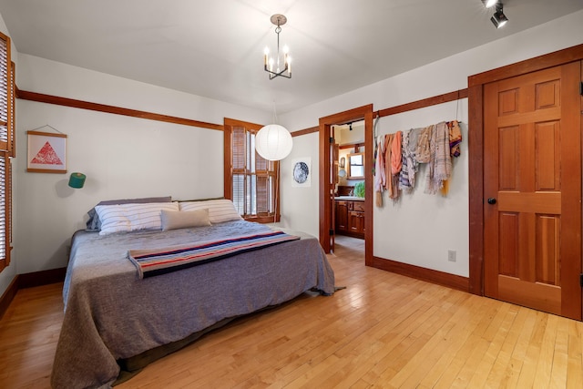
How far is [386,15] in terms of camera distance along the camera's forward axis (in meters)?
2.20

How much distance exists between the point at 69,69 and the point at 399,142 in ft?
13.5

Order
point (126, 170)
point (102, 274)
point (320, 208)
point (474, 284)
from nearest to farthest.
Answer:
1. point (102, 274)
2. point (474, 284)
3. point (126, 170)
4. point (320, 208)

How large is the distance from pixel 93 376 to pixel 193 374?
20.8 inches

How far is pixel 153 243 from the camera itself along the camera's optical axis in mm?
2336

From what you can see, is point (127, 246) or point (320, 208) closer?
point (127, 246)

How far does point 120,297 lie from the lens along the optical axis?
1564 mm

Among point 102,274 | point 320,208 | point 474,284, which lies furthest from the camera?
point 320,208

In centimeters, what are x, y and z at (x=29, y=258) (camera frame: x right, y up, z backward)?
(-296, -72, -290)

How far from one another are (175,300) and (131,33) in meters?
2.46

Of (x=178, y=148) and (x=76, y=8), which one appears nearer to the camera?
(x=76, y=8)

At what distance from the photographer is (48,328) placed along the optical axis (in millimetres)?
2062

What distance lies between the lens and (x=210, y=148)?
4246mm

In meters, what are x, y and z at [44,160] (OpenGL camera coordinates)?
(-2.83, 0.39, -2.94)

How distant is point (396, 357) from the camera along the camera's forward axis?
1.72 metres

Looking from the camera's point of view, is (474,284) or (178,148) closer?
(474,284)

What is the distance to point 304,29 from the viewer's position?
2373 millimetres

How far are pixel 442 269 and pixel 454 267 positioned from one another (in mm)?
130

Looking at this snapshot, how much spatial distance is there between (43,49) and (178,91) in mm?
1484

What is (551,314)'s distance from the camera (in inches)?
88.9

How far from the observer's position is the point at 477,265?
8.77ft

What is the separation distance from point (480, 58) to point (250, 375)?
352cm

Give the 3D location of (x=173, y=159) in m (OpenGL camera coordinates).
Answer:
(-1.78, 0.52, -3.88)
